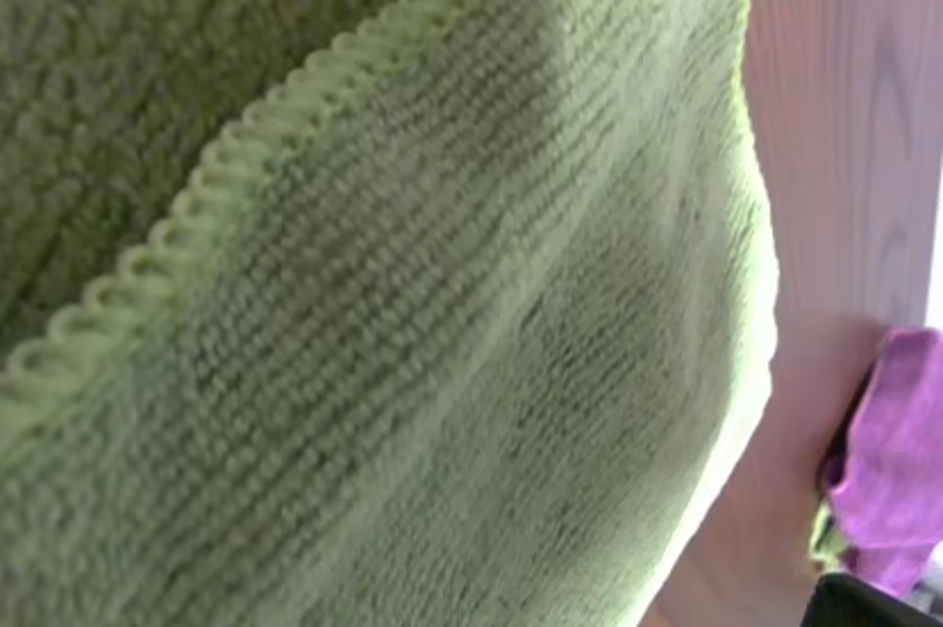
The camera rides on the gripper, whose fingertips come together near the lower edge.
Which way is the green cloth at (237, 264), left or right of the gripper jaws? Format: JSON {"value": "left"}
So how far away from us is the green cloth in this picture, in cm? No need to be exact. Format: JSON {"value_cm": 6}
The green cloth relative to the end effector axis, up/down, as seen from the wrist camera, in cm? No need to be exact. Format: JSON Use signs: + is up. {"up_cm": 5}
